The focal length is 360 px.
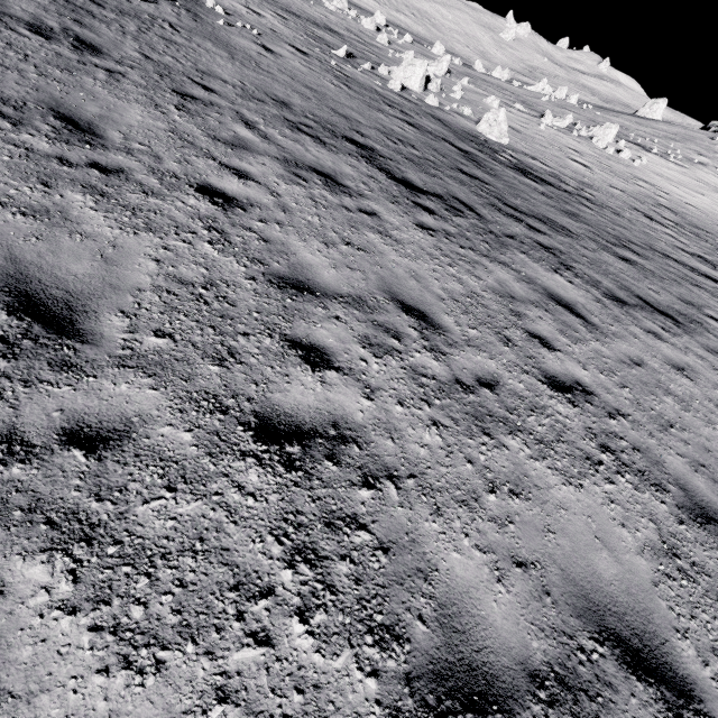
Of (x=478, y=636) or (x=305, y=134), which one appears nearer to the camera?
(x=478, y=636)

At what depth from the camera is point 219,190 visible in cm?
549

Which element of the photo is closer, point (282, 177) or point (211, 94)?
point (282, 177)

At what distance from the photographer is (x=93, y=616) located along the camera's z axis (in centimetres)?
198

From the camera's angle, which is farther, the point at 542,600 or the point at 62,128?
the point at 62,128

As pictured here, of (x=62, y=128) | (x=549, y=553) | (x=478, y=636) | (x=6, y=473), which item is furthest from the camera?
(x=62, y=128)

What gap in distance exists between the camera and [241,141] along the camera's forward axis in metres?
7.00

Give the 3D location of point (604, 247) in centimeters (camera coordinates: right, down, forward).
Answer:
(794, -362, 1163)

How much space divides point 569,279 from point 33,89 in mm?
10637

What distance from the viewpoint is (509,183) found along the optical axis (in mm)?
12992

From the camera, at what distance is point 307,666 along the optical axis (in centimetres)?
215

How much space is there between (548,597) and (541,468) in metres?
1.32

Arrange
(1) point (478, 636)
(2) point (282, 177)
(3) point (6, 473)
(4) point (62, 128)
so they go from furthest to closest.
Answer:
1. (2) point (282, 177)
2. (4) point (62, 128)
3. (1) point (478, 636)
4. (3) point (6, 473)

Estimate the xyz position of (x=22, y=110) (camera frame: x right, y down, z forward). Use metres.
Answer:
(-4.74, -3.50, 5.06)

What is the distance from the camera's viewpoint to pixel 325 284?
483cm

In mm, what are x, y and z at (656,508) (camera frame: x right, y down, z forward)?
(3481, 1750, 4195)

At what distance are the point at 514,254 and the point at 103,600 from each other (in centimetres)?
885

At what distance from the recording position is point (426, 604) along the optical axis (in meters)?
2.62

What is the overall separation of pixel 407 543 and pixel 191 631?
1.58m

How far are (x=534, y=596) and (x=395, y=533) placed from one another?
1275 millimetres

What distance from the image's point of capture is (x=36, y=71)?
5980mm

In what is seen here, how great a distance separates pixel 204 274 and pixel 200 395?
1696 millimetres

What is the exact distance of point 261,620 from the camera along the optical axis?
2.22 metres
